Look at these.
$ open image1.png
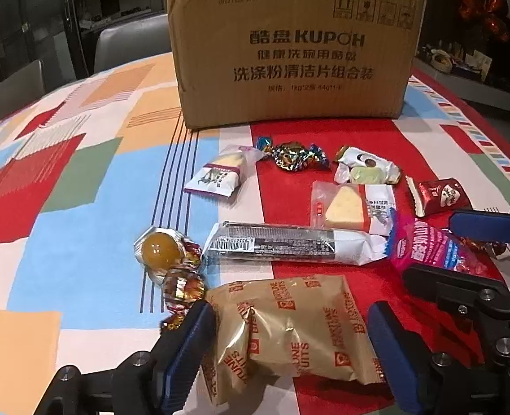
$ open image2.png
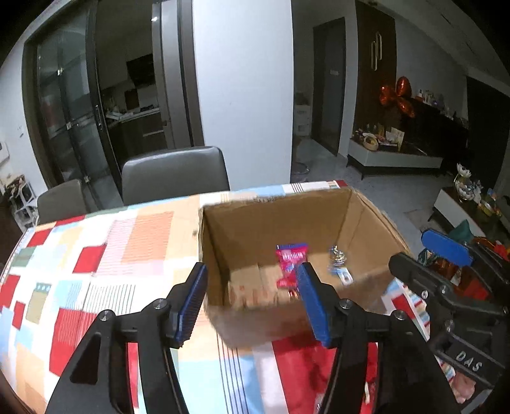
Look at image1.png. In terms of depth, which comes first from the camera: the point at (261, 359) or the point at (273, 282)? The point at (261, 359)
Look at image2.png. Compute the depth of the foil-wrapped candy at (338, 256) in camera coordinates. 333 mm
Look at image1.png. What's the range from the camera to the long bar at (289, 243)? 149 mm
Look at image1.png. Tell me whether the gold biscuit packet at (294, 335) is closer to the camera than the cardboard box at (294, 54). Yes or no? Yes
